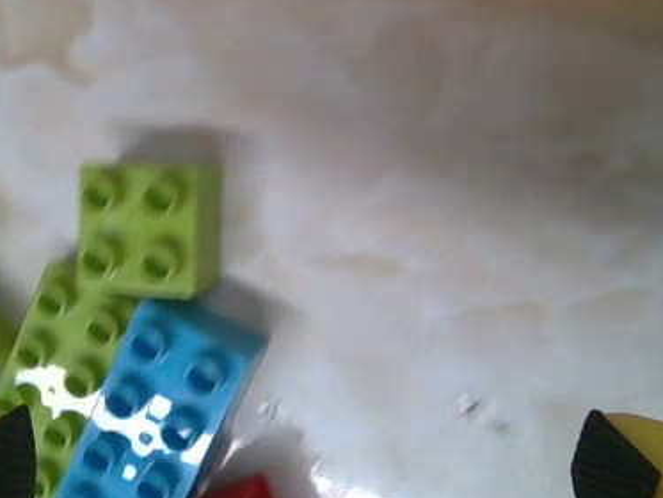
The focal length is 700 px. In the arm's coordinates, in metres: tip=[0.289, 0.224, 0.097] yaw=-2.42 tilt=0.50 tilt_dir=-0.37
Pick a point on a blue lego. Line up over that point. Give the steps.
Blue lego: pixel (183, 365)
Going straight down, the gripper lands at: (384, 320)
Offset right in the picture ≈ -0.047 m
Offset up in the picture ≈ -0.009 m
Picture right, in the arm's axes = (cos(yaw), sin(yaw)) = (cos(-2.42), sin(-2.42)) = (-0.751, -0.661)
Picture up, in the arm's axes = (-sin(yaw), cos(yaw)) = (0.661, -0.751)
Move = offset right · picture right + offset up · picture up = -0.047 · (-0.751, -0.661) + (-0.009) · (0.661, -0.751) = (0.029, 0.038) m
Goal = tip + move = (0.289, 0.224) + (0.029, 0.038) = (0.318, 0.262) m
Distance to move = √(0.029² + 0.038²) = 0.048 m
Lined up before moving (within 0.02 m)? 0.048 ≥ 0.02, so no
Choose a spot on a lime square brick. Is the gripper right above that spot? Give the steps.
Lime square brick: pixel (148, 214)
Going straight down, the gripper lands at: (384, 320)
Offset right in the picture ≈ -0.053 m
Offset up in the picture ≈ 0.028 m
Picture right, in the arm's axes = (cos(yaw), sin(yaw)) = (cos(-2.42), sin(-2.42)) = (-0.751, -0.661)
Picture up, in the arm's axes = (-sin(yaw), cos(yaw)) = (0.661, -0.751)
Move = offset right · picture right + offset up · picture up = -0.053 · (-0.751, -0.661) + 0.028 · (0.661, -0.751) = (0.058, 0.014) m
Goal = tip + move = (0.289, 0.224) + (0.058, 0.014) = (0.347, 0.238) m
Distance to move = √(0.058² + 0.014²) = 0.060 m
Lined up (within 0.02 m)? 0.060 ≥ 0.02, so no
